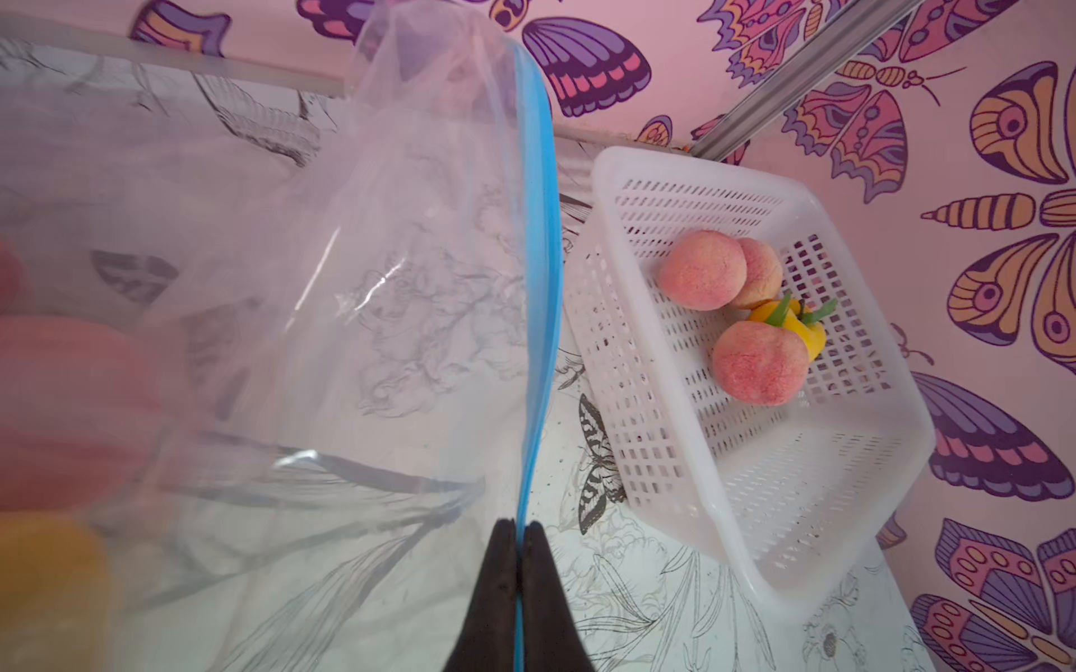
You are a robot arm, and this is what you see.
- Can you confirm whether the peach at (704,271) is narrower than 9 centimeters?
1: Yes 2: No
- 1
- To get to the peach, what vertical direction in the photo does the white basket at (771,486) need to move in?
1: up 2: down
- 1
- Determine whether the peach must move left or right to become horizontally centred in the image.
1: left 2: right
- 1
